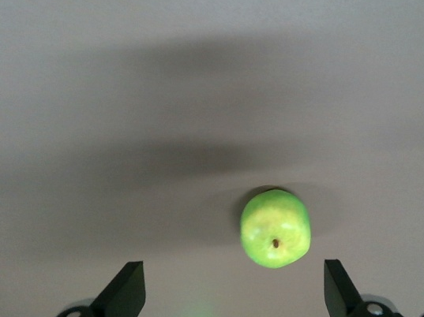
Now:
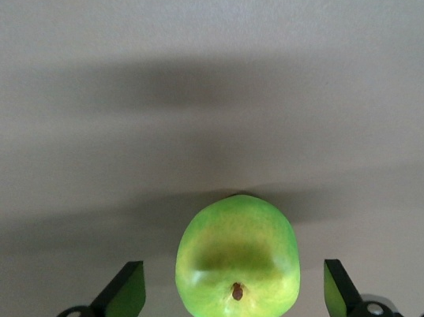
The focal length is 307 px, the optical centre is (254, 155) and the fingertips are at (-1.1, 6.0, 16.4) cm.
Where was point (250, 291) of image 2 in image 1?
[283, 243]
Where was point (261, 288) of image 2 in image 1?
[289, 241]
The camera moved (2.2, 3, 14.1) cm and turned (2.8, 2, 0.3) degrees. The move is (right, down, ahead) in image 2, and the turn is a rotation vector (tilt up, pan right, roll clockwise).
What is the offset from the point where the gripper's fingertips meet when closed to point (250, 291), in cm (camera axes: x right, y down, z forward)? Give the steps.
In image 1: (283, 243)
Lens distortion: small
Without the rotation = (283, 243) rotated by (-2.8, -2, -0.3) degrees = (273, 259)
Disparity in y = 259 − 291 = -32 px
Pixels from centre = 259 − 155 = 104 px
Depth = (focal length × move down − pixels from centre × move ahead) / disparity = (307 × 3 − 104 × 14.1) / (-32) = (921 − 1466.4) / (-32) = -545.4 / (-32) = 17.0 cm
Right of the camera = (x − centre x) × depth / focal length = (250 − 254) × 17.0 / 307 = -0.2 cm
Down from the camera = (y − centre y) × depth / focal length = (291 − 155) × 17.0 / 307 = 7.5 cm
Offset = (right, down, depth) − fingertips = (-0.2, 7.5, 17.0) − (-1.1, 6.0, 16.4) = (0.9, 1.5, 0.6) cm
Between the fingers? no
